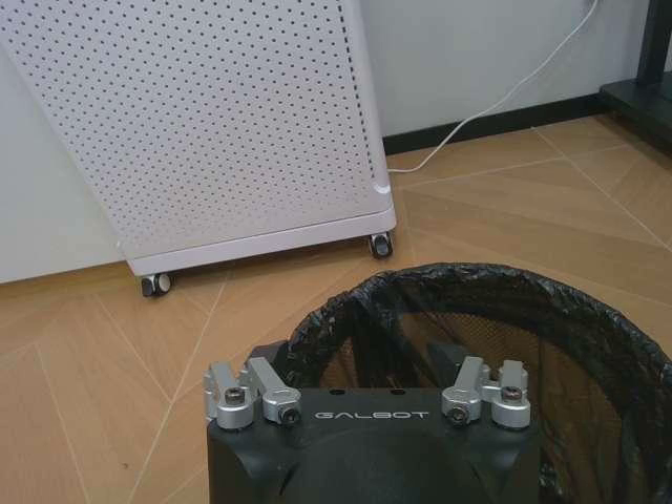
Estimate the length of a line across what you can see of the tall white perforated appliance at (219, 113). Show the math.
True size ≈ 52.6 cm
Opposite edges: (62, 139), (371, 89)
Apparent size = sqrt((371 - 62)^2 + (139 - 89)^2) = 313 px
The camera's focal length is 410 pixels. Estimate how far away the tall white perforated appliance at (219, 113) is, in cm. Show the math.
Distance from the camera = focal length * true size / apparent size = 410 * 52.6 / 313 = 68.9 cm
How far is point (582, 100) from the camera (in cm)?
112.0
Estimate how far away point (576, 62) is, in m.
1.073
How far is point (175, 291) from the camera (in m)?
0.881
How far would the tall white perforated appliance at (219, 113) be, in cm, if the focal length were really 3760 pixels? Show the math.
Distance from the camera = focal length * true size / apparent size = 3760 * 52.6 / 313 = 631.9 cm
